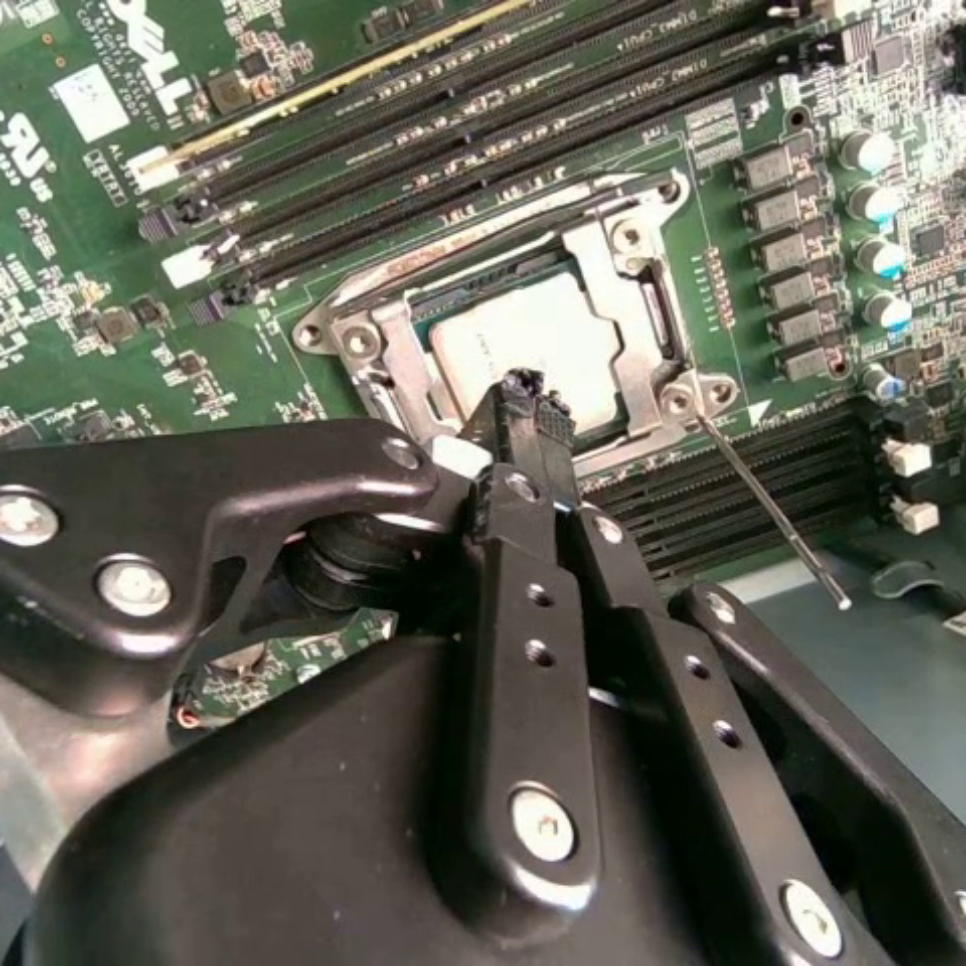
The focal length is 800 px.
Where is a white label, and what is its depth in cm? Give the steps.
Position in the image: (87, 95)
Edges: (70, 116), (114, 91)
Size in pixels = √((114 - 70)² + (116 - 91)²) = 51 px
True size ≈ 1.2 cm
Distance = focal length · true size / size in pixels = 800 · 1.2 / 51 = 18.8 cm
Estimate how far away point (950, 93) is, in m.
0.180
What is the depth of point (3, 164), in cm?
18.0
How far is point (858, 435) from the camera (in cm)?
21.9
